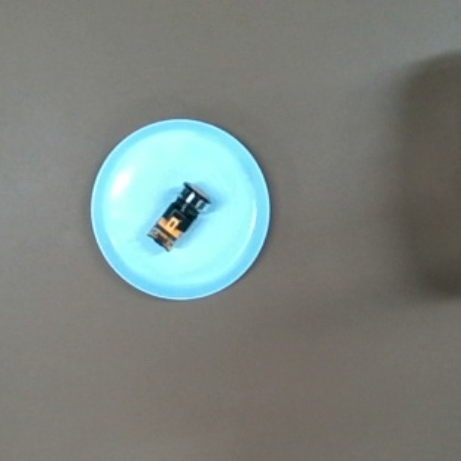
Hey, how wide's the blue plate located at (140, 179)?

18.8 cm

